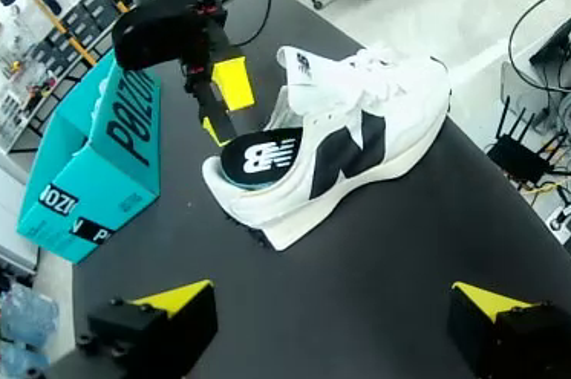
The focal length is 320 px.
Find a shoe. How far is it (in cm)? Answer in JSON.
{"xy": [369, 110], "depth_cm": 31.4}
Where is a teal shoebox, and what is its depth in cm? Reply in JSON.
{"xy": [94, 179], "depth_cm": 39.6}
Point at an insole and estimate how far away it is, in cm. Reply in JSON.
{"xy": [256, 159], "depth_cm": 30.3}
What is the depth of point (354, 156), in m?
0.31
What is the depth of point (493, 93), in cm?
125.3
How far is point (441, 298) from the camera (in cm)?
26.6
